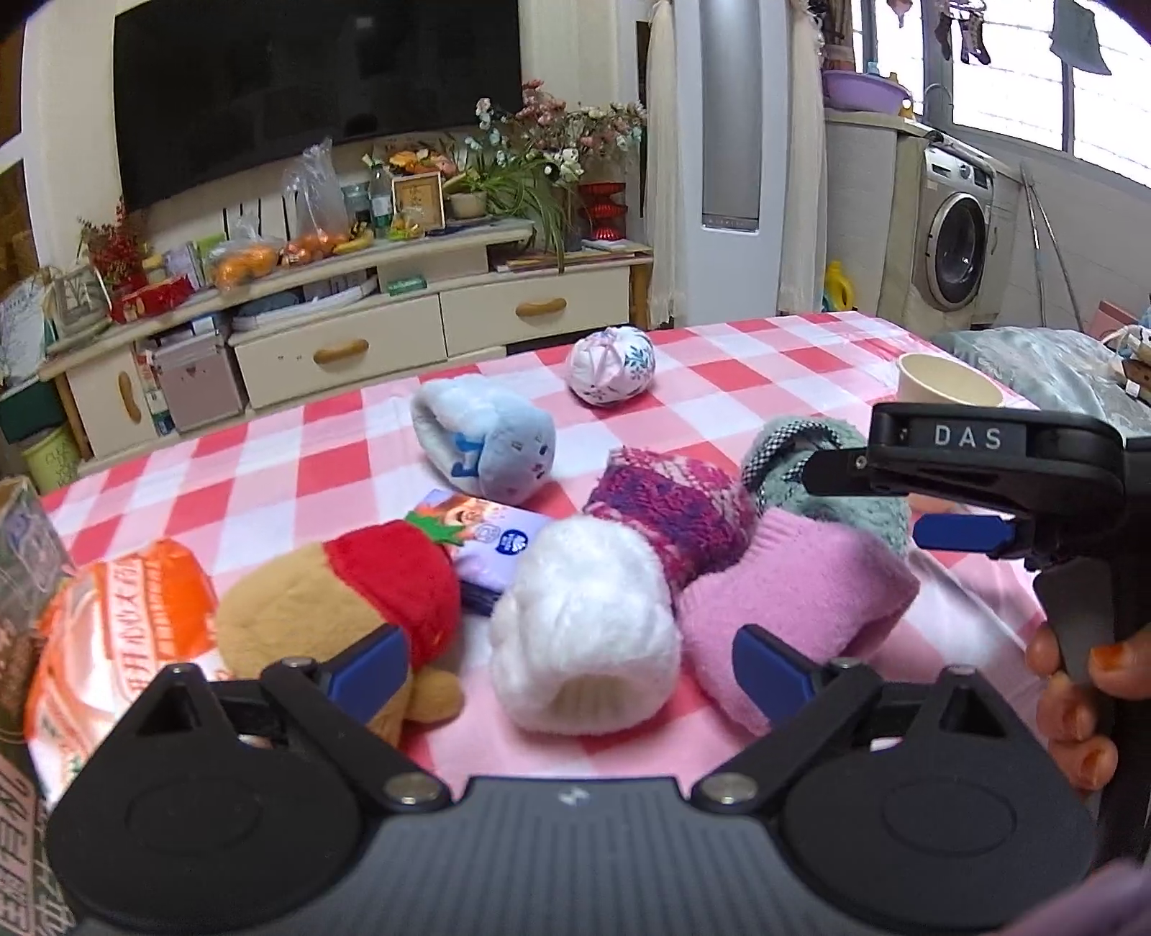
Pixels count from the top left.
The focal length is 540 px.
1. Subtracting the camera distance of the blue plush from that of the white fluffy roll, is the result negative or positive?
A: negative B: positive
A
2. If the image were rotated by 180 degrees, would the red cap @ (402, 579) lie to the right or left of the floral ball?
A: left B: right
B
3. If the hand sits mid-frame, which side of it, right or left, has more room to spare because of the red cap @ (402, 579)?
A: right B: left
A
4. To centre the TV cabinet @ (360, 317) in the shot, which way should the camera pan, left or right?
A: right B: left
B
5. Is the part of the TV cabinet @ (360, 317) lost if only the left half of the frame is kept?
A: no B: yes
A
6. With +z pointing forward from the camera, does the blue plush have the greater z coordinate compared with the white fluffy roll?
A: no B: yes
B
